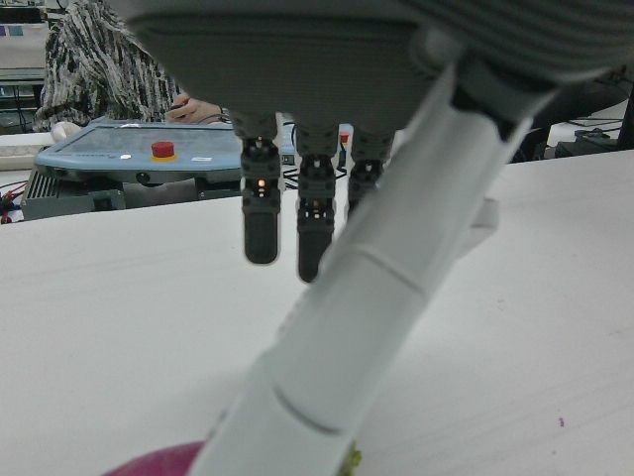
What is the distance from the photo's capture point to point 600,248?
18.45 inches

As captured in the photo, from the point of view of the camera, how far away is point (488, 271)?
42.2cm

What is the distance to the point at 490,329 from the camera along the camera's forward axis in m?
0.346

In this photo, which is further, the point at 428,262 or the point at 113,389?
the point at 113,389

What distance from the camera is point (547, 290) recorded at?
397 mm

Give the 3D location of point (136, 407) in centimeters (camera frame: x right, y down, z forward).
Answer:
(-10.9, 10.2, 27.2)

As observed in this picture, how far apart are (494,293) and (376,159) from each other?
0.259 meters

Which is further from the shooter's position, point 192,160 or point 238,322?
point 192,160

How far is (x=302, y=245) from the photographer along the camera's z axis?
0.194m

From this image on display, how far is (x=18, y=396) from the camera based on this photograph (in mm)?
276

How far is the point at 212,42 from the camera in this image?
0.078 m

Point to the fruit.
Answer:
(168, 462)

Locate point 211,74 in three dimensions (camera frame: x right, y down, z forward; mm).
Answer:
(-20, -30, 85)

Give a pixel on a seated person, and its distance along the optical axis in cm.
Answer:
[93,59], 120.2 cm

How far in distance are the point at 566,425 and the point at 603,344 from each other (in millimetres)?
97

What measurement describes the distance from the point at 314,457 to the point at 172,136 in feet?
2.356

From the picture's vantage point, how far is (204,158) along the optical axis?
24.50 inches

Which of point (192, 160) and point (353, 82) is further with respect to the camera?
point (192, 160)

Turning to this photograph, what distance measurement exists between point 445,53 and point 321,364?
0.172ft
